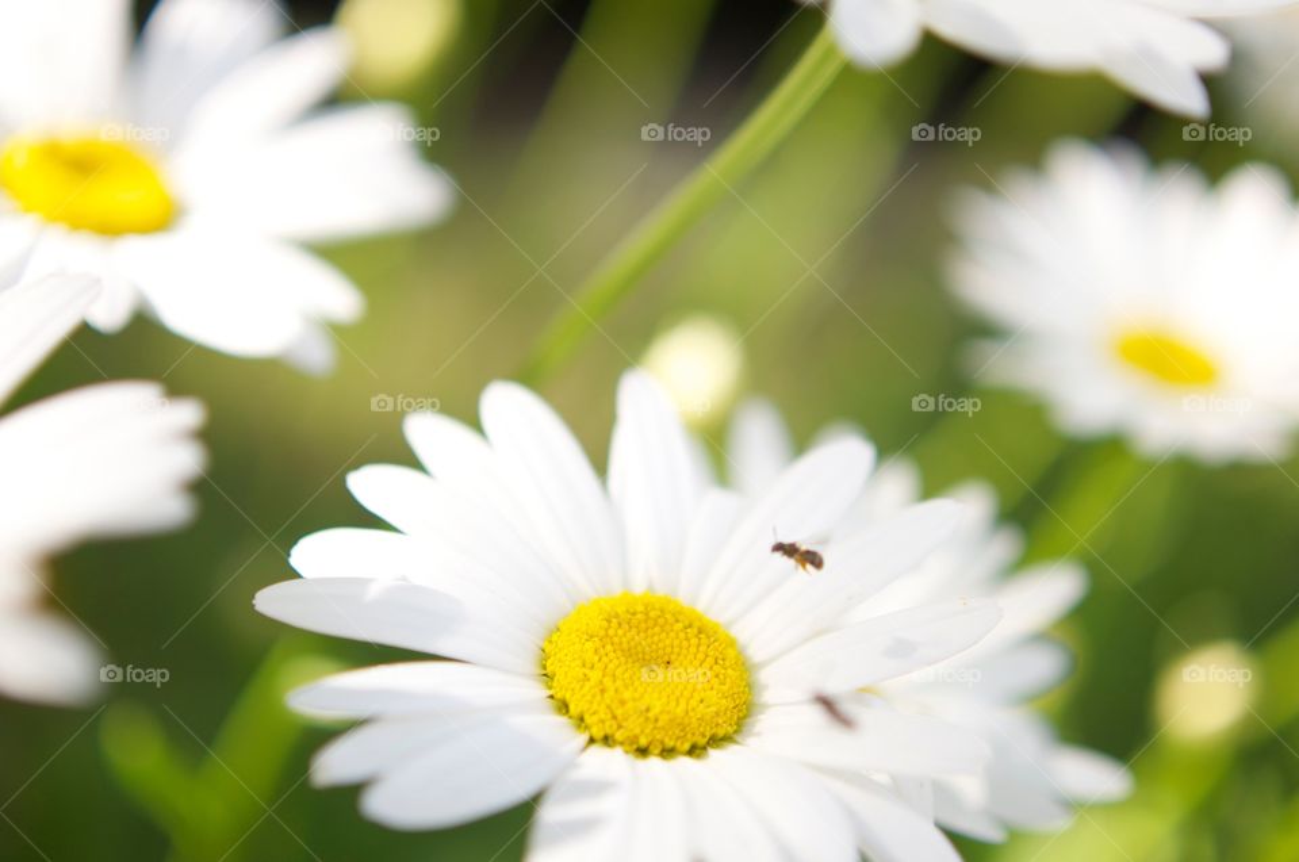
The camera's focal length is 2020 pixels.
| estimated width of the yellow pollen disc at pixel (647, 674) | 0.015 m |
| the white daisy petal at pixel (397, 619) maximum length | 0.019 m |
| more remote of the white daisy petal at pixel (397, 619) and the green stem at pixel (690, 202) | the green stem |
